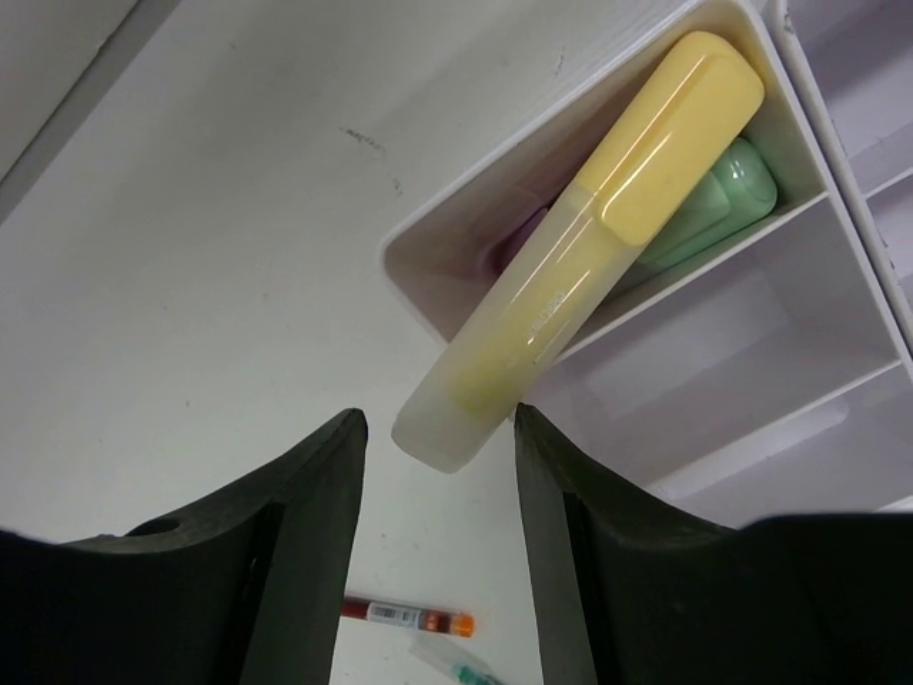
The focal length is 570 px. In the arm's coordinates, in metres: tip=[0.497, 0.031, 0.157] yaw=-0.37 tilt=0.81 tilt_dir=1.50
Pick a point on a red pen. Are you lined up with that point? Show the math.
Red pen: pixel (378, 612)
Where the gripper would land, going straight down: (439, 419)
Offset right in the picture ≈ -0.081 m
Offset up in the picture ≈ -0.142 m
Picture right, in the arm's axes = (cos(yaw), sin(yaw)) = (cos(-0.37), sin(-0.37)) = (0.932, -0.362)
Picture up, in the arm's axes = (-sin(yaw), cos(yaw)) = (0.362, 0.932)
Move = offset right * picture right + offset up * picture up = -0.081 * (0.932, -0.362) + (-0.142) * (0.362, 0.932) = (-0.127, -0.103) m
Goal = tip + move = (0.497, 0.031) + (-0.127, -0.103) = (0.370, -0.072) m
Length of the move = sqrt((-0.127)^2 + (-0.103)^2) = 0.164 m
Lined up (within 0.02 m)? 0.164 >= 0.02, so no
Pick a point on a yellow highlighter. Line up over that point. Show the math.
Yellow highlighter: pixel (702, 93)
Where the gripper would land, going straight down: (439, 419)
Offset right in the picture ≈ 0.062 m
Offset up in the picture ≈ 0.075 m
Picture right, in the arm's axes = (cos(yaw), sin(yaw)) = (cos(-0.37), sin(-0.37)) = (0.932, -0.362)
Picture up, in the arm's axes = (-sin(yaw), cos(yaw)) = (0.362, 0.932)
Move = offset right * picture right + offset up * picture up = 0.062 * (0.932, -0.362) + 0.075 * (0.362, 0.932) = (0.085, 0.047) m
Goal = tip + move = (0.497, 0.031) + (0.085, 0.047) = (0.582, 0.078) m
Length of the move = sqrt(0.085^2 + 0.047^2) = 0.097 m
Already lined up (within 0.02 m)? 0.097 >= 0.02, so no
